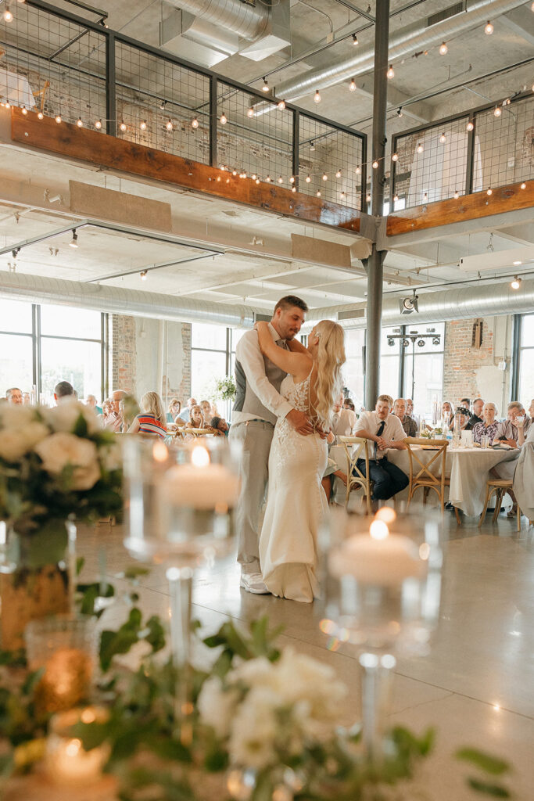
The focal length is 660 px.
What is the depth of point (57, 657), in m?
0.970
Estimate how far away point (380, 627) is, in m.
0.771
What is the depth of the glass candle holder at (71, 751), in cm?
79.9
